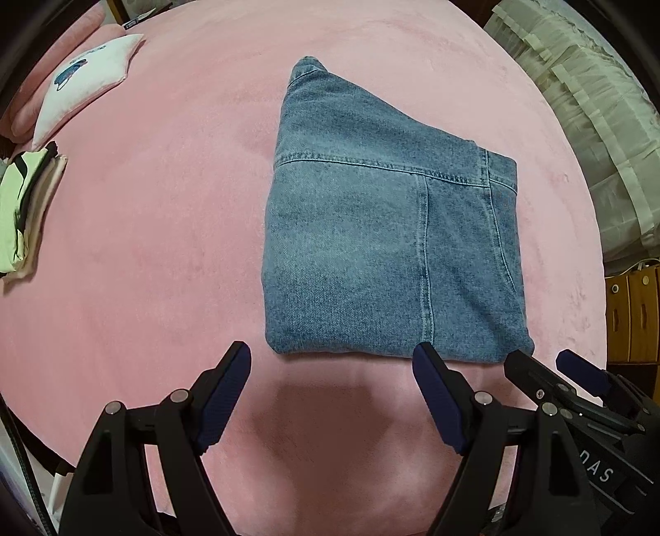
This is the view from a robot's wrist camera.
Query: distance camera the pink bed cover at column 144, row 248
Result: Depth: 25.4 centimeters.
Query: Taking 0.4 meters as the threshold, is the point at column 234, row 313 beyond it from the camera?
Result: no
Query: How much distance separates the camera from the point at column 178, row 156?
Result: The camera is 27.6 centimeters from the point at column 178, row 156.
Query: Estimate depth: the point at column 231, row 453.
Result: 22.0 centimeters, roughly.
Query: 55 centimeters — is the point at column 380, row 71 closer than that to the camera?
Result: yes
